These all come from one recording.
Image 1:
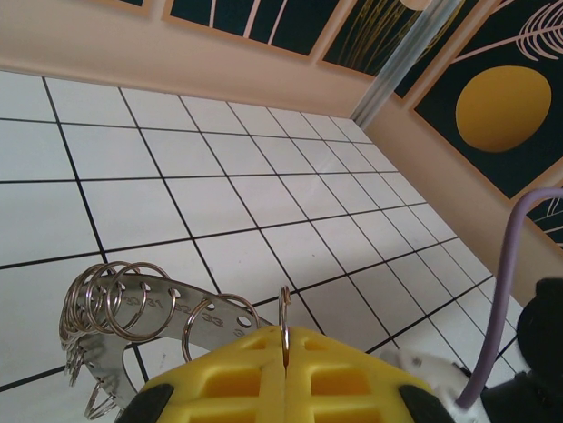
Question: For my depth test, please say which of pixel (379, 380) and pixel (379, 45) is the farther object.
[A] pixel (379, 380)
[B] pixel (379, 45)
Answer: B

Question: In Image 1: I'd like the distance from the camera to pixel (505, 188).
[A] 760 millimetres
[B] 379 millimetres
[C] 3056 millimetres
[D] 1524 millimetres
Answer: A

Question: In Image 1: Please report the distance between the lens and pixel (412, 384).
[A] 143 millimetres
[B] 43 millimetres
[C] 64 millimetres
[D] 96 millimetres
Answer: C

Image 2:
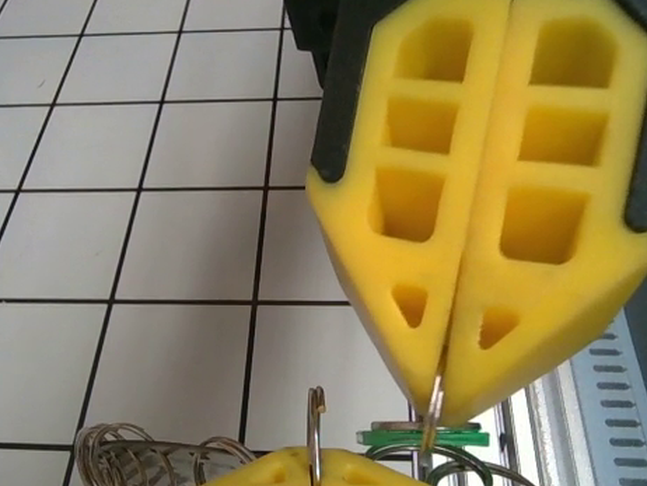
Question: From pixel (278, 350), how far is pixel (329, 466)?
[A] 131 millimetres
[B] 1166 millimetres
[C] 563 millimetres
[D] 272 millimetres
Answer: D

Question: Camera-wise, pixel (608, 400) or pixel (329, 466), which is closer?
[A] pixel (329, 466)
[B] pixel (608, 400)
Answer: A

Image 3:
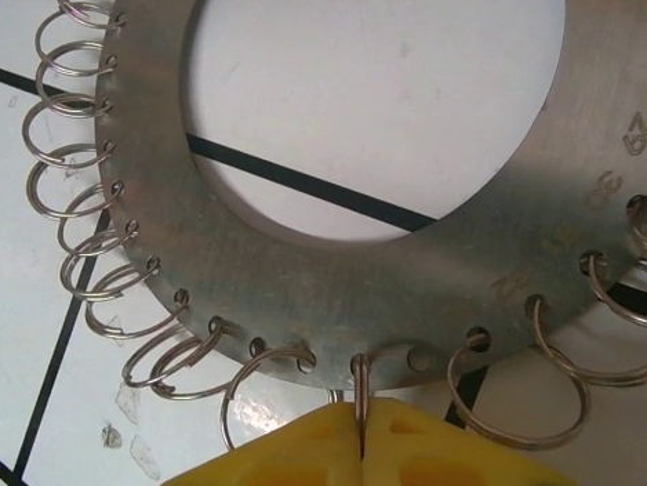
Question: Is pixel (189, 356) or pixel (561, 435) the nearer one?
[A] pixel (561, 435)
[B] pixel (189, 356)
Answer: A

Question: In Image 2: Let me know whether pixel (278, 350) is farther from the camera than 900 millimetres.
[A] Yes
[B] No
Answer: B

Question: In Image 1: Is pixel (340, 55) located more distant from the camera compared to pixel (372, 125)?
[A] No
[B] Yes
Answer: A

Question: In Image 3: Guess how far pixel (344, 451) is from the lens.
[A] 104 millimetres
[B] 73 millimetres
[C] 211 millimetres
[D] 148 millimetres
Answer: B

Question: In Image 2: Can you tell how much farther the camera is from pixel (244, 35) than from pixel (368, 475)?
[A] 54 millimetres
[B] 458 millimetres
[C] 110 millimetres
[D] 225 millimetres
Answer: B

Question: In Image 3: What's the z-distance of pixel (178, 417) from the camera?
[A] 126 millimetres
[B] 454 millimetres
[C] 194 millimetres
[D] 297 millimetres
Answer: A

